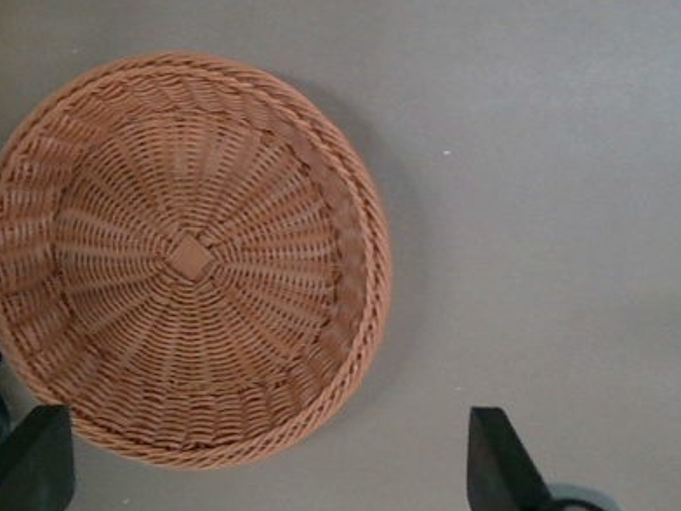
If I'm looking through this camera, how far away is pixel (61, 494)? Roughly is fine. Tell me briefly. Close to 148 millimetres.
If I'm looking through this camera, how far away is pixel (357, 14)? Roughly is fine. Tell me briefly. Close to 467 millimetres.
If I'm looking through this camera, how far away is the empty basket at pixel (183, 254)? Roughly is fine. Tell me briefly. Close to 498 millimetres.
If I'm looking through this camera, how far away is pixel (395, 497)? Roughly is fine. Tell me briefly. Close to 548 millimetres.
